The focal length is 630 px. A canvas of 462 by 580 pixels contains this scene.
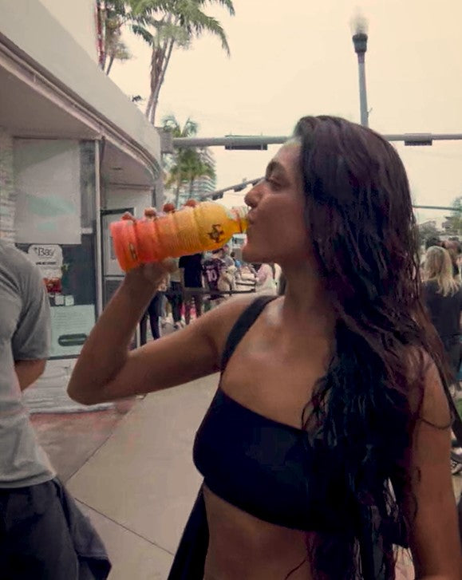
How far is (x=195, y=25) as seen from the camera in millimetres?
23672

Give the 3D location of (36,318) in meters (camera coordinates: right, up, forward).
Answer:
(-0.63, -0.09, 2.02)

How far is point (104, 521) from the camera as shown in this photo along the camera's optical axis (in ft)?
12.5

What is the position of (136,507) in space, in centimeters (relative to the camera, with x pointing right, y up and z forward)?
(-60, -138, 399)

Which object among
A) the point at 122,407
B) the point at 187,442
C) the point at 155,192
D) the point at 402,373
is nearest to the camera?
the point at 402,373

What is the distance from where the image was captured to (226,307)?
1.42 meters

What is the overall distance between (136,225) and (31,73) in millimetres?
3568

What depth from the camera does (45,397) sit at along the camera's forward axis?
611cm

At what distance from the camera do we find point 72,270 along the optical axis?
616 cm

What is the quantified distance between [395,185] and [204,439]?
604 mm

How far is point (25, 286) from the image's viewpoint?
6.44 feet

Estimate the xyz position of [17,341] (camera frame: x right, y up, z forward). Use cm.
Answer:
(-68, -16, 201)

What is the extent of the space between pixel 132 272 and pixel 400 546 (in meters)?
0.77

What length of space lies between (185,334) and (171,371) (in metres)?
0.09

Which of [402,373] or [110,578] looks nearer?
[402,373]

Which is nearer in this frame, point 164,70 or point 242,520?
point 242,520

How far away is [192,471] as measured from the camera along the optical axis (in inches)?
181

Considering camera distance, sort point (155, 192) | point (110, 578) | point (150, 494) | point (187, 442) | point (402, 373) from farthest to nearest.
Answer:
point (155, 192) > point (187, 442) > point (150, 494) > point (110, 578) > point (402, 373)

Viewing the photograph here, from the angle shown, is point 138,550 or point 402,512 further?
point 138,550

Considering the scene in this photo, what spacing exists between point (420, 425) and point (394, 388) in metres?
0.07

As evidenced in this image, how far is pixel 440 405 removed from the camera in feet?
3.56

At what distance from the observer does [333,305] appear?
119cm

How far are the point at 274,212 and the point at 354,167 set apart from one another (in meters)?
0.17
